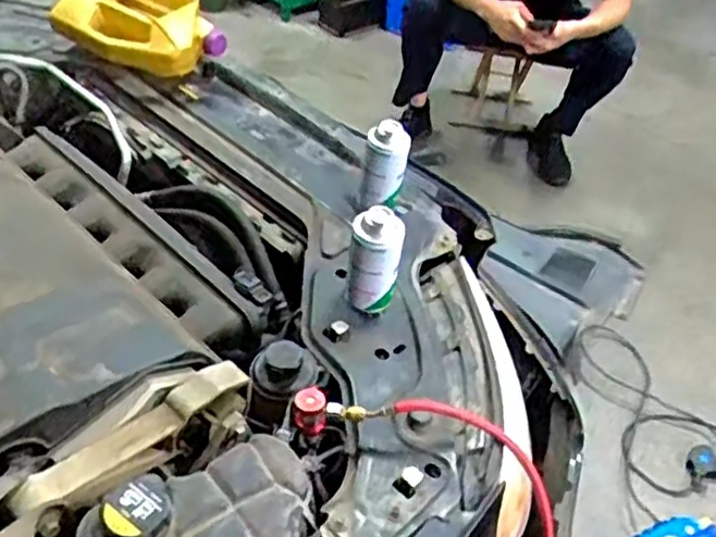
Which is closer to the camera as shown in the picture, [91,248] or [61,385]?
[61,385]

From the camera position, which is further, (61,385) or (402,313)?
(402,313)

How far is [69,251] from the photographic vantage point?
89.6cm

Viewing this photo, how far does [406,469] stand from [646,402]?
3.807ft

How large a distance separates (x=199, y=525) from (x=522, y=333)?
0.866 metres

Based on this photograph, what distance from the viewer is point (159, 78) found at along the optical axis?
51.49 inches

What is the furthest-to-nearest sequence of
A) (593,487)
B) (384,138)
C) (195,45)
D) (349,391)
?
(593,487) → (195,45) → (384,138) → (349,391)

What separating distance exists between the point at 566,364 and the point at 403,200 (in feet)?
2.710

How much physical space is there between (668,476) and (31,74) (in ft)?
5.144

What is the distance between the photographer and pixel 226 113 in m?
1.333

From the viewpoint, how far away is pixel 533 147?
95.03 inches

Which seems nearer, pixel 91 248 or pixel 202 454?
pixel 202 454

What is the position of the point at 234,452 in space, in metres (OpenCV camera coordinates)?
(-0.117, 0.175, 0.692)

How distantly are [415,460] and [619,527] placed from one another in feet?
3.409

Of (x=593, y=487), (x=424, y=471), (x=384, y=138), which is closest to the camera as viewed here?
(x=424, y=471)

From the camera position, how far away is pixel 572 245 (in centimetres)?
211.3

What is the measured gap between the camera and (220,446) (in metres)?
0.755

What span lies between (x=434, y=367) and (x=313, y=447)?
177 mm

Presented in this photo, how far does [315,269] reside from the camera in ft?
3.322

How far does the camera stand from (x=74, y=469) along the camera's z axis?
670 millimetres

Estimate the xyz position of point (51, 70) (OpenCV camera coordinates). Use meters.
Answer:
(-0.559, -0.363, 1.334)

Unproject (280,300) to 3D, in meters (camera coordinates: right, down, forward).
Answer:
(-0.112, 0.046, 1.052)

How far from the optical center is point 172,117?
1.312 metres
